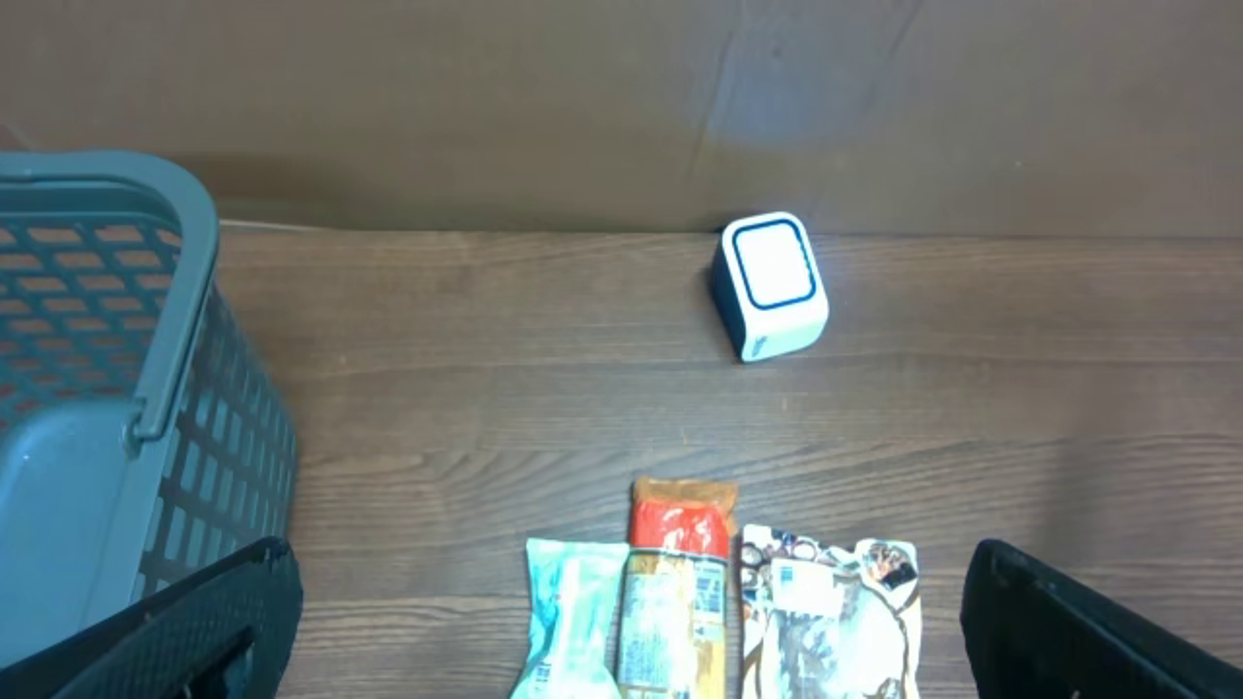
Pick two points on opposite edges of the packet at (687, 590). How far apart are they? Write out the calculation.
Real span: about 7.9 cm
Endpoints: (625, 587), (722, 592)
Apparent span = sqrt((722 - 625)^2 + (592 - 587)^2) = 97 px
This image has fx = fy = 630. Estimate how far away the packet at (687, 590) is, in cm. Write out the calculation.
Depth = focal length * real span / apparent span = 630 * 7.9 / 97 = 51.3 cm
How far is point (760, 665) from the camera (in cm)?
50.0
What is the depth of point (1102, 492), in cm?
61.5
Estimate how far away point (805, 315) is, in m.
0.607
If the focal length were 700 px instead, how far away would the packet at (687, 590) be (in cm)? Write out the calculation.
Depth = focal length * real span / apparent span = 700 * 7.9 / 97 = 57.0 cm
